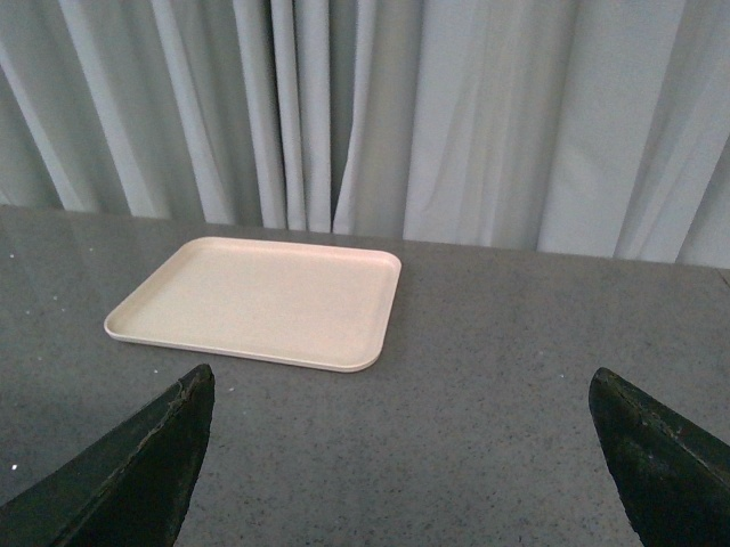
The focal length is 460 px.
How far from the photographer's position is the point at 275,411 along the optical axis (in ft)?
1.320

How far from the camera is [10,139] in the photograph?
2.453 feet

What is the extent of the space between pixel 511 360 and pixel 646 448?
39.0 cm

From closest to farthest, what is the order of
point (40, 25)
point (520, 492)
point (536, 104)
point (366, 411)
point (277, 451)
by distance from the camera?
point (520, 492) < point (277, 451) < point (366, 411) < point (536, 104) < point (40, 25)

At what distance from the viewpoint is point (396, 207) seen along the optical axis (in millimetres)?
681

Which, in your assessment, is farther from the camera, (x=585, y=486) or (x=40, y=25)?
(x=40, y=25)

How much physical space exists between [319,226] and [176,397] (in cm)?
62.3

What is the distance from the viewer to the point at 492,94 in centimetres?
53.5

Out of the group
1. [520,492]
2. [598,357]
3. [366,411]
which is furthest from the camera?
[598,357]

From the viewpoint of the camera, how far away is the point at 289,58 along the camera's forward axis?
1.846 feet

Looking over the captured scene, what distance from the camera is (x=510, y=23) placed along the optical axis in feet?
1.612

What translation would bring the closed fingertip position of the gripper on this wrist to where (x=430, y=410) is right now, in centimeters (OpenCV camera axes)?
(5.0, 9.5, 30.2)

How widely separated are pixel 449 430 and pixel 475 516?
0.250ft

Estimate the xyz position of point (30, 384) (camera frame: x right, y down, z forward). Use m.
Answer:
(-0.321, 0.101, 0.431)

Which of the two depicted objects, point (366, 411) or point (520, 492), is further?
point (366, 411)

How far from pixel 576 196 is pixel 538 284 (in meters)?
0.123

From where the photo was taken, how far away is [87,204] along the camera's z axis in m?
0.785

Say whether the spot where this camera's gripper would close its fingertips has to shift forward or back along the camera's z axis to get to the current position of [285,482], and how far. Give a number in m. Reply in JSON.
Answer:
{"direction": "forward", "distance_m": 0.244}

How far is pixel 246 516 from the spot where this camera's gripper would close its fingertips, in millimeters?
281

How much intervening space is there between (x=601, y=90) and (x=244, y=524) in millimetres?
549

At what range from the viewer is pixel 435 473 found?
350 mm

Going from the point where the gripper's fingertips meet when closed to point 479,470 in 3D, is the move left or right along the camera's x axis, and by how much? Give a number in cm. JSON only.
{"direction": "right", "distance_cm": 8.1}

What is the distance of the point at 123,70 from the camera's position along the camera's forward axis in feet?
2.087

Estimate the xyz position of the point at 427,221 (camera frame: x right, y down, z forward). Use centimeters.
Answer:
(8.8, -8.2, 65.2)

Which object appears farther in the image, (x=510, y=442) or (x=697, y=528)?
(x=510, y=442)

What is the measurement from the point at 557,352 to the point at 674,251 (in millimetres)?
269

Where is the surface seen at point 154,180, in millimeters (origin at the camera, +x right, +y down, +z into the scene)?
(-339, -159, 727)
